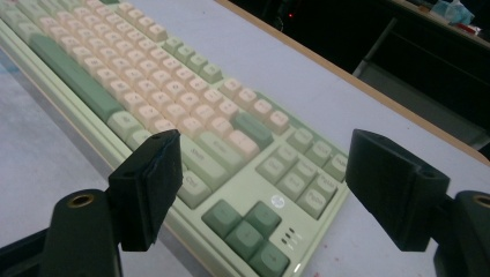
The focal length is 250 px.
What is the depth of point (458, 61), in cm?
127.3
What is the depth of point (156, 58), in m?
0.244
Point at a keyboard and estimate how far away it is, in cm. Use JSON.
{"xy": [128, 81], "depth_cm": 21.7}
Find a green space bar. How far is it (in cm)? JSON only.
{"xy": [87, 89], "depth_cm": 19.4}
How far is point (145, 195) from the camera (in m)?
0.069
